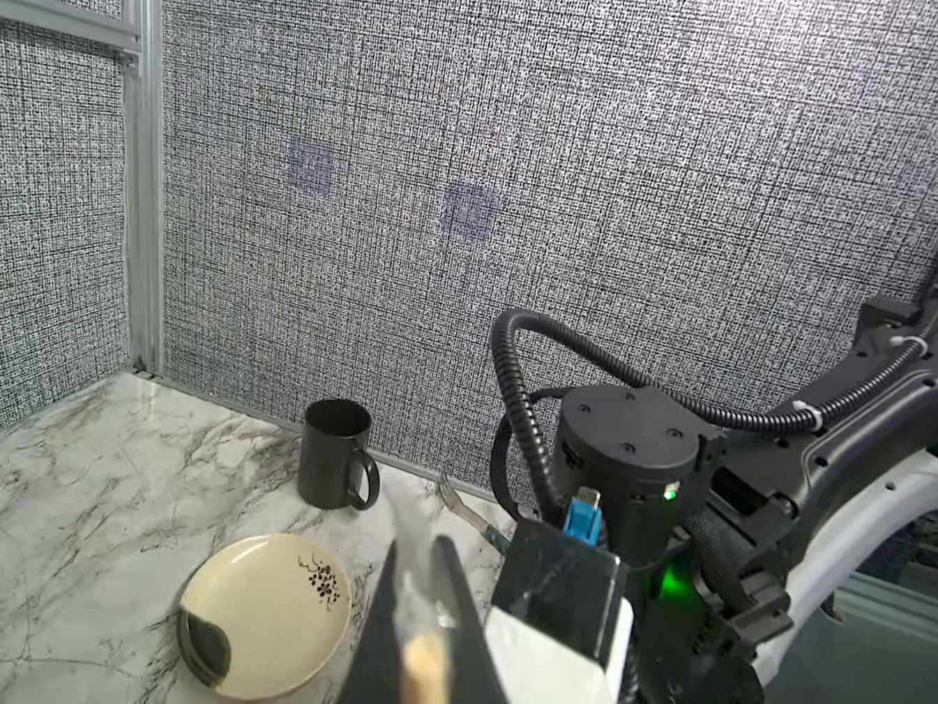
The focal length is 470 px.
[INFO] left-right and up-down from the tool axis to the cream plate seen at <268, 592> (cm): left: 13.4, down: 34.4
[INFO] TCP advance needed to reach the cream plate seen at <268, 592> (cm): 21.0
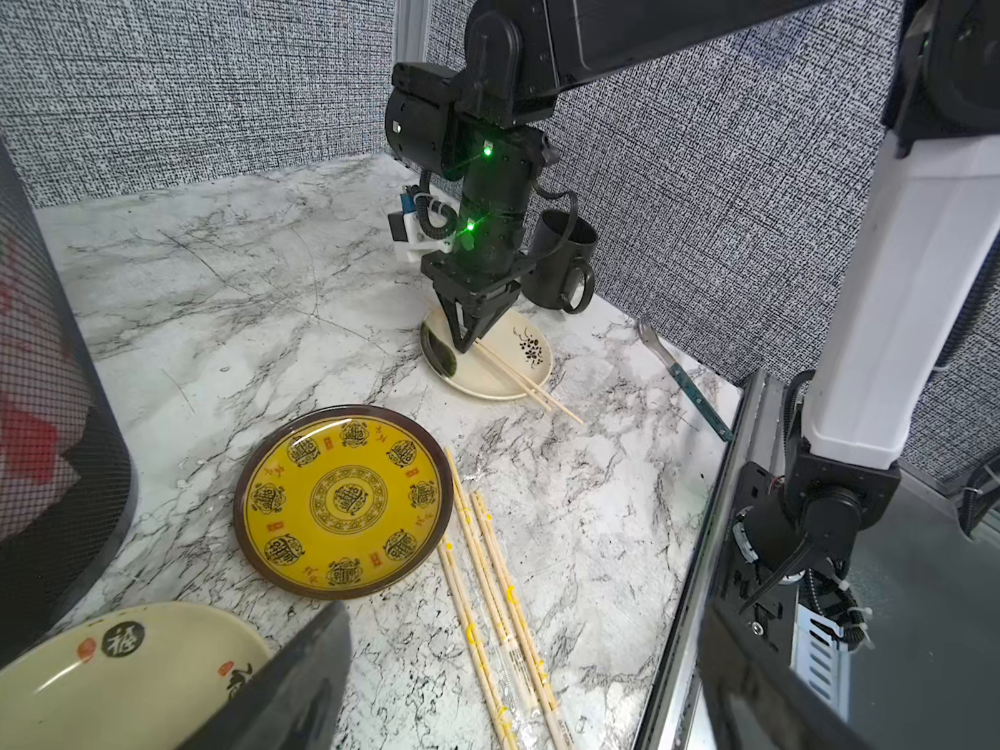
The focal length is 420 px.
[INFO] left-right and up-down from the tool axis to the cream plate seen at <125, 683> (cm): left: 20.2, down: 13.9
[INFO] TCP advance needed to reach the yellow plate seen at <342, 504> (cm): 17.6
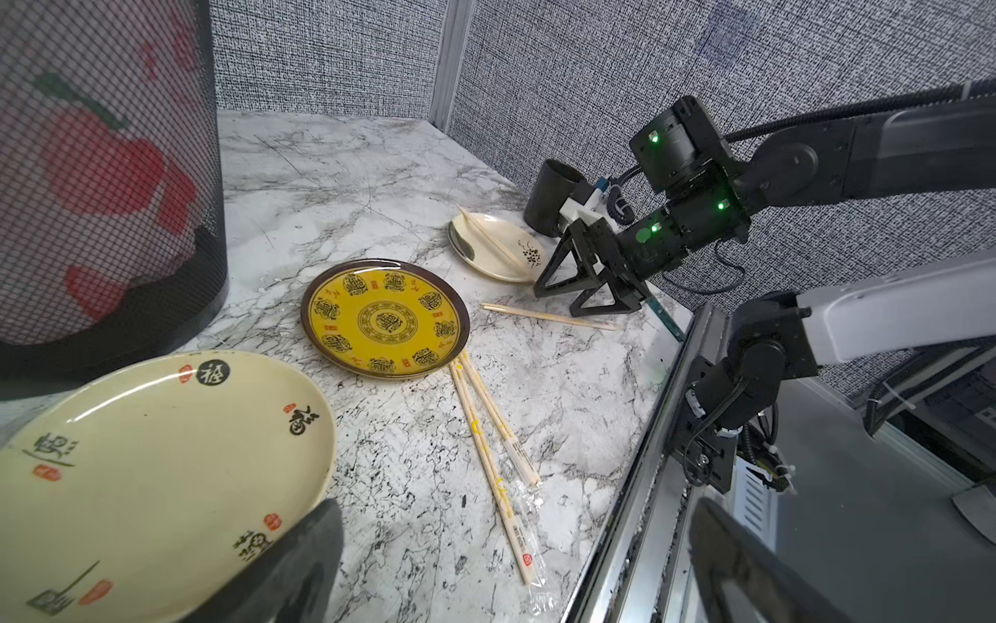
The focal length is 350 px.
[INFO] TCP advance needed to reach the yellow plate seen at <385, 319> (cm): 23.2
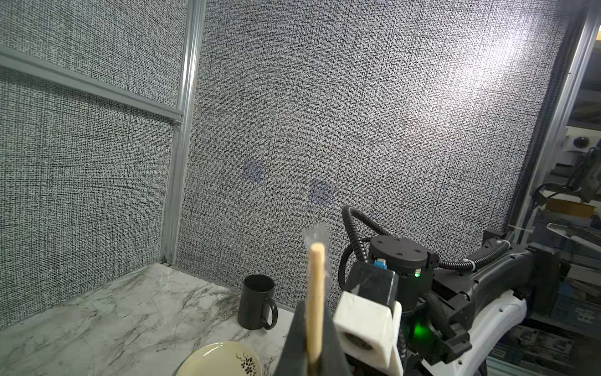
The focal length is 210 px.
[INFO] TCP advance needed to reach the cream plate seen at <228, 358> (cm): 16.8
